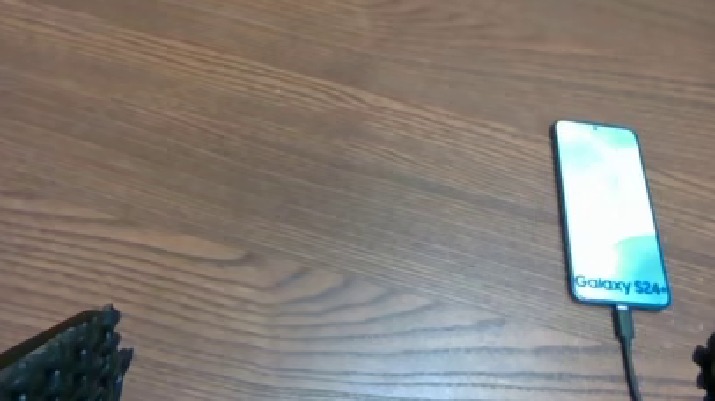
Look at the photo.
is the gripper right of the phone @ (613, 248)

no

Tell me how much farther the gripper must advance to line up with the phone @ (613, 248).

For the fingertips to be even with the phone @ (613, 248), the arm must advance 28.0 centimeters.

